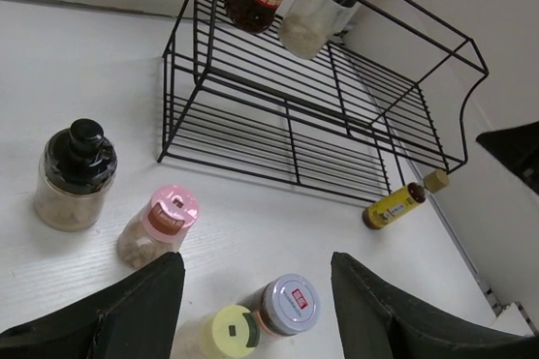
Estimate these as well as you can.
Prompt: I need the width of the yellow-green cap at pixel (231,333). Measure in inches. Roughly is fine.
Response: 2 inches

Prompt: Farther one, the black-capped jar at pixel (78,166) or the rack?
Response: The rack

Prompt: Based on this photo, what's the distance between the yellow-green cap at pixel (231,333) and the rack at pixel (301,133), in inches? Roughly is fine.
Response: 17 inches

